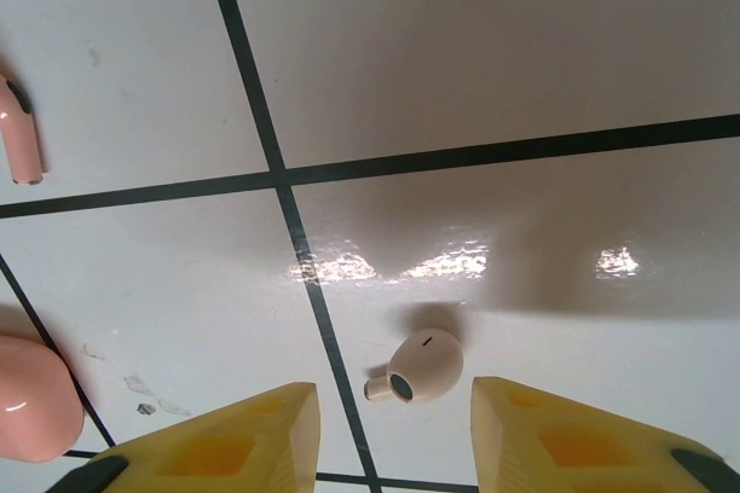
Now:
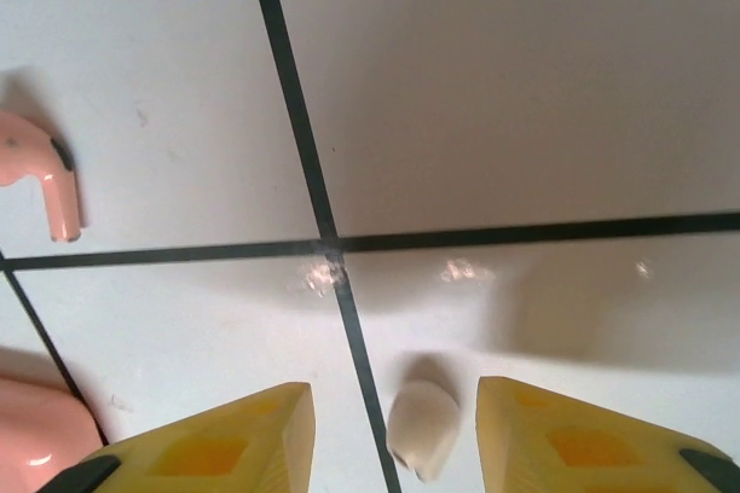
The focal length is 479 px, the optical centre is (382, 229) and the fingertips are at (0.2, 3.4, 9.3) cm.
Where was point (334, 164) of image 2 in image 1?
[277, 95]
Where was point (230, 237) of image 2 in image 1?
[183, 175]
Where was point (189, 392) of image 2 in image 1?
[156, 336]
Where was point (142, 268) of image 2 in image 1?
[102, 212]
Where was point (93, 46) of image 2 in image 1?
out of view
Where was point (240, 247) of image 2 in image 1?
[192, 184]
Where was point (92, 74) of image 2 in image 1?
[42, 13]
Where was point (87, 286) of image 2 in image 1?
[52, 233]
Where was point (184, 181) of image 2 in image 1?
[137, 120]
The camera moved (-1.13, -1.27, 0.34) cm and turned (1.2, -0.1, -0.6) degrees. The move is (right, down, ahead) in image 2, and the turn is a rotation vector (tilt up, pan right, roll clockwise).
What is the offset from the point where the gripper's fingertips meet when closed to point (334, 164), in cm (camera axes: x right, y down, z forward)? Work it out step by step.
Same point in image 1: (277, 95)
Lens distortion: small
Without the rotation = (277, 95) rotated by (-1.2, 0.1, 0.6) degrees = (280, 105)
Disparity in y = 105 - 164 = -59 px
Pixels from centre = 105 - 229 = -124 px
Depth = (focal length * move down - pixels from centre * move ahead) / disparity = (479 * (-1.27) - (-124) * 0.34) / (-59) = (-608.33 - (-42.16)) / (-59) = -566.17 / (-59) = 9.6 cm
Right of the camera = (x - centre x) * depth / focal length = (334 - 382) * 9.6 / 479 = -1.0 cm
Down from the camera = (y - centre y) * depth / focal length = (164 - 229) * 9.6 / 479 = -1.3 cm
Offset = (right, down, depth) - fingertips = (-1.0, -1.3, 9.6) - (0.2, 3.4, 9.3) = (-1.2, -4.7, 0.3) cm
If I closed now, would that point be between the fingertips? no
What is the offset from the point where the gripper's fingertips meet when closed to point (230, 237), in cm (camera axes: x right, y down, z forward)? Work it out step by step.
Same point in image 1: (183, 175)
Lens distortion: small
Without the rotation = (183, 175) rotated by (-1.2, 0.1, 0.6) degrees = (185, 183)
Disparity in y = 183 - 237 = -54 px
Pixels from centre = 183 - 229 = -46 px
Depth = (focal length * move down - pixels from centre * move ahead) / disparity = (479 * (-1.27) - (-46) * 0.34) / (-54) = (-608.33 - (-15.64)) / (-54) = -592.69 / (-54) = 11.0 cm
Right of the camera = (x - centre x) * depth / focal length = (230 - 382) * 11.0 / 479 = -3.5 cm
Down from the camera = (y - centre y) * depth / focal length = (237 - 229) * 11.0 / 479 = 0.2 cm
Offset = (right, down, depth) - fingertips = (-3.5, 0.2, 11.0) - (0.2, 3.4, 9.3) = (-3.7, -3.2, 1.7) cm
If I closed now, would that point be between the fingertips? no
